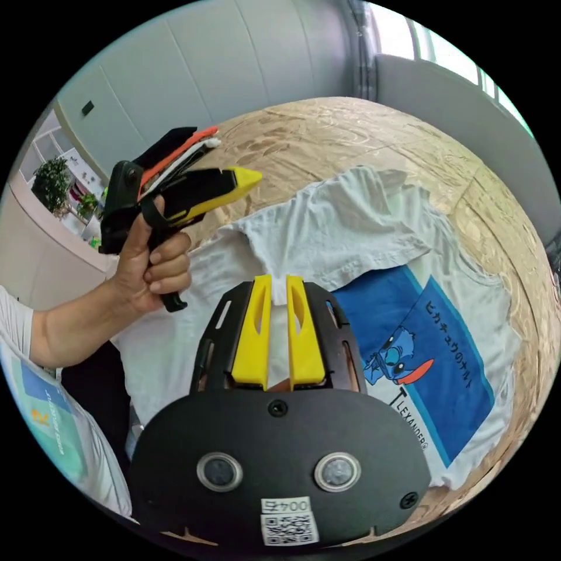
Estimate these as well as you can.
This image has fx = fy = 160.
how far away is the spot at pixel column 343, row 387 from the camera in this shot It's about 5.5 cm away.
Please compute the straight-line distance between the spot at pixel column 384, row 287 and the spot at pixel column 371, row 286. Straight line: 1.9 cm.
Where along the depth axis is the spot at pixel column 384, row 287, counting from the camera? Approximately 20.2 cm.
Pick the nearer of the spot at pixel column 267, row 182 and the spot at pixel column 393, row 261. The spot at pixel column 393, row 261 is closer.
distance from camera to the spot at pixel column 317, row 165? About 31.6 cm from the camera.
